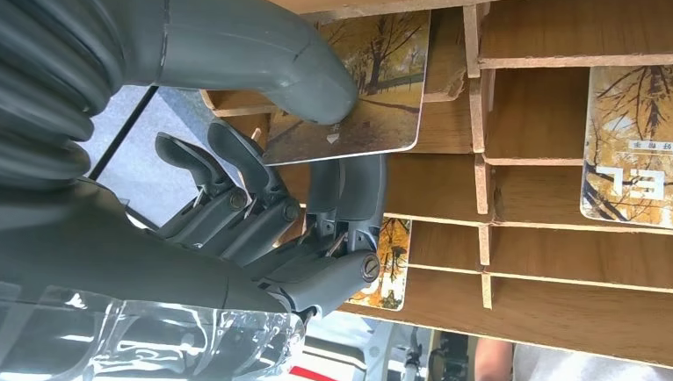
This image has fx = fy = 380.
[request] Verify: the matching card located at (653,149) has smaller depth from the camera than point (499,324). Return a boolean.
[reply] true
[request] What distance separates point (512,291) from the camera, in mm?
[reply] about 167 millimeters
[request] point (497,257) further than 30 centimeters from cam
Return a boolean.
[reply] false
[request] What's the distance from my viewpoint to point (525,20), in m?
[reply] about 0.109 meters
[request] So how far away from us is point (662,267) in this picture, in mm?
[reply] about 132 millimeters
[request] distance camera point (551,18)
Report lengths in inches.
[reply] about 4.2 inches
